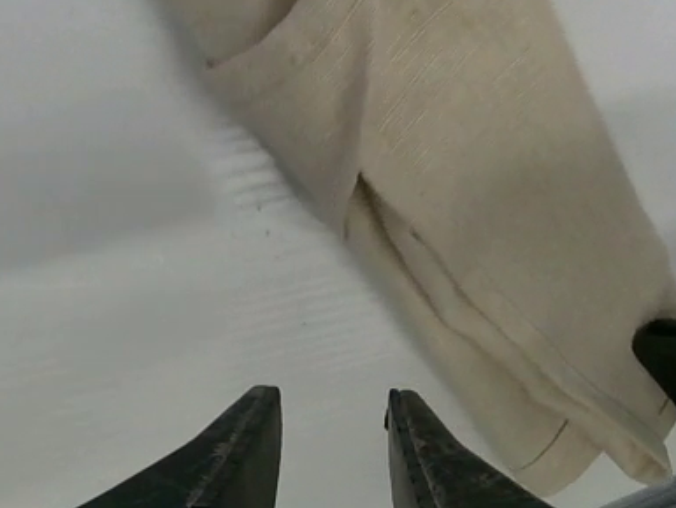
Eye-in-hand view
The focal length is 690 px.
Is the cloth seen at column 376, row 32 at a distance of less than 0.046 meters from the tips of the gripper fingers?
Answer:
no
